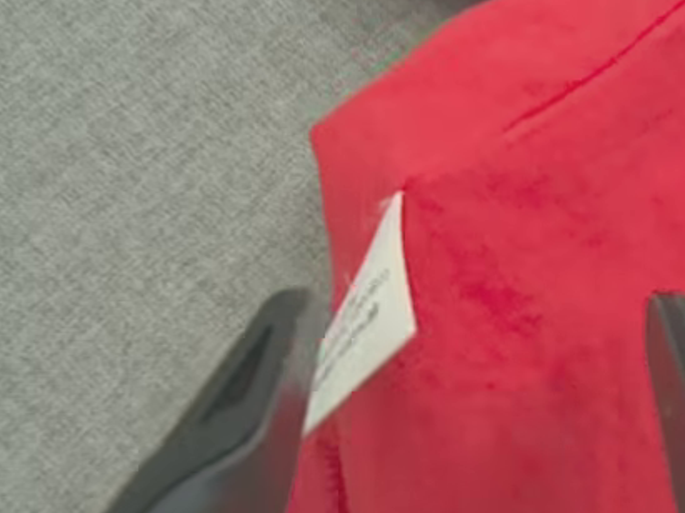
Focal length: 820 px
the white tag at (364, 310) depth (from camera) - 11.9 cm
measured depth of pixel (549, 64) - 13.8 cm
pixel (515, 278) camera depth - 13.0 cm
